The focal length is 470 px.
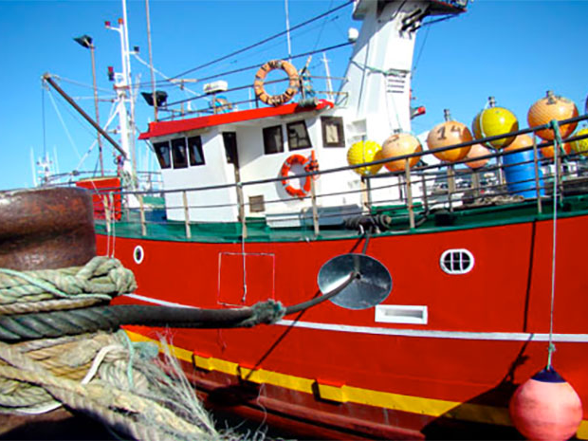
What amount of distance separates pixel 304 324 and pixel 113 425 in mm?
4616

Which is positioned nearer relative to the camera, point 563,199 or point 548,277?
point 548,277

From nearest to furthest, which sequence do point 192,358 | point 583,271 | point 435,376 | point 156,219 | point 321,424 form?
point 583,271 → point 435,376 → point 321,424 → point 192,358 → point 156,219

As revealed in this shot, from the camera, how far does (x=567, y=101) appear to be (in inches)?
200

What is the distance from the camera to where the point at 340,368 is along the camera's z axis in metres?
5.48

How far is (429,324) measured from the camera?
4827 mm

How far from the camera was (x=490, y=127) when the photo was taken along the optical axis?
571 cm

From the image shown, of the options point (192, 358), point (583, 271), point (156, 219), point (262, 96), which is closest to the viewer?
point (583, 271)

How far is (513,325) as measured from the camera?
4346mm

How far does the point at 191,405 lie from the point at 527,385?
3.16 meters

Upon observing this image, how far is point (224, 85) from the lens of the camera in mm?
9982

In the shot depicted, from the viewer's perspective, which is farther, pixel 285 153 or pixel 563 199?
pixel 285 153

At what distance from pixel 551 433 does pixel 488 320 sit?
3.65 feet

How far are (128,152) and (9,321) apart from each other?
53.5ft

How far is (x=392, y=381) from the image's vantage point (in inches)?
200

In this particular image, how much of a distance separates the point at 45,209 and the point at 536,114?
5.17m

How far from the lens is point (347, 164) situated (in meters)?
8.51

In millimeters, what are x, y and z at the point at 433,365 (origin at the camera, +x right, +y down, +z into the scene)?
(1441, 1494, 4802)

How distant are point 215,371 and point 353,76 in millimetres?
6185

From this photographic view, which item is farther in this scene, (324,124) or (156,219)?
(156,219)

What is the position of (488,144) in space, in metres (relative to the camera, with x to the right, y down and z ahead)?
(2.60, -1.01, 6.20)

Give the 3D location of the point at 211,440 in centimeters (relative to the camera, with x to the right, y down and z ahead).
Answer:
(-24, 63, 136)

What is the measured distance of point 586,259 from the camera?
400 cm
